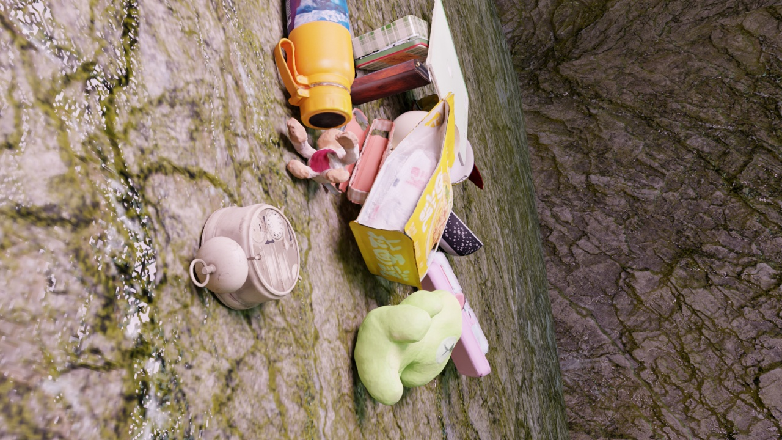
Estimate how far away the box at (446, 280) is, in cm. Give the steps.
Endpoints: (431, 254), (483, 376)
Actual span ~ 22.1 cm
Span in pixels = sqrt((483 - 431)**2 + (376 - 254)**2) = 133 px
Focal length ~ 560 px
Depth = focal length * actual span / span in pixels = 560 * 22.1 / 133 = 93.1 cm
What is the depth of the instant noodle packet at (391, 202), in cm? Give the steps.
Endpoints: (451, 93), (376, 275)
Actual span ~ 25.9 cm
Span in pixels = sqrt((451 - 376)**2 + (275 - 93)**2) = 197 px
Depth = focal length * actual span / span in pixels = 560 * 25.9 / 197 = 73.6 cm
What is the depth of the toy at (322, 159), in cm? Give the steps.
Endpoints: (290, 140), (358, 141)
Actual span ~ 7.9 cm
Span in pixels = sqrt((358 - 290)**2 + (141 - 140)**2) = 68 px
Depth = focal length * actual span / span in pixels = 560 * 7.9 / 68 = 65.1 cm
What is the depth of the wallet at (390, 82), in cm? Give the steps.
Endpoints: (350, 93), (428, 70)
Actual span ~ 11.5 cm
Span in pixels = sqrt((428 - 350)**2 + (93 - 70)**2) = 81 px
Depth = focal length * actual span / span in pixels = 560 * 11.5 / 81 = 79.5 cm
